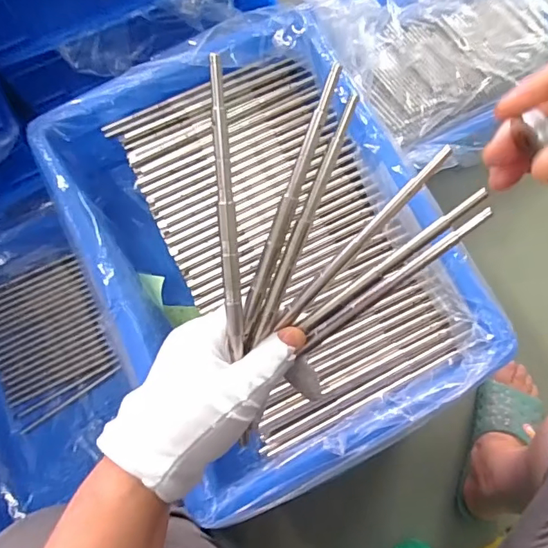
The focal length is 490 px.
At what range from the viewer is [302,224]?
0.865 ft

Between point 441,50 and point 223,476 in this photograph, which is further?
point 441,50

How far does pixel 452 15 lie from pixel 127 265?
61.5 centimetres

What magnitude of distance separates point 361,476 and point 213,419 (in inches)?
20.47

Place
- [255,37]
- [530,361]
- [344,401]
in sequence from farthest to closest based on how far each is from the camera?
1. [530,361]
2. [255,37]
3. [344,401]

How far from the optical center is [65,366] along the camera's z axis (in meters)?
0.732

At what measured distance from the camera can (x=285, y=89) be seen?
52.6cm

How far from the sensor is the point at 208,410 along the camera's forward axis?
250 millimetres

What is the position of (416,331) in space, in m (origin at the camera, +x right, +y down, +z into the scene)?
(0.132, 0.054, 0.444)

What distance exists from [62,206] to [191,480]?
31.1 centimetres

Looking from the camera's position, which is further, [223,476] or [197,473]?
[223,476]

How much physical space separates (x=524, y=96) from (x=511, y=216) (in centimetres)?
60.3

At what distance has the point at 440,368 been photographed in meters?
0.413

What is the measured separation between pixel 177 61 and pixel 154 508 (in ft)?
1.356

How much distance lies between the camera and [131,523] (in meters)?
0.248

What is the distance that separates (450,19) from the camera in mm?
727

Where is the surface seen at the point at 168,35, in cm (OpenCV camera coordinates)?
(-14.0, -32.2, 67.7)

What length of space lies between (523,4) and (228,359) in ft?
2.499

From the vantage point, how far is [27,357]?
731mm

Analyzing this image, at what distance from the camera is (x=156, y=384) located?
27.4 cm

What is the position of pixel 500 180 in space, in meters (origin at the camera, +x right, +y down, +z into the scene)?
(0.119, -0.049, 0.250)

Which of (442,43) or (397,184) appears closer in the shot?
(397,184)

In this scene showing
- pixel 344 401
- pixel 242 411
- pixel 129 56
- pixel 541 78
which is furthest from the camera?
pixel 129 56
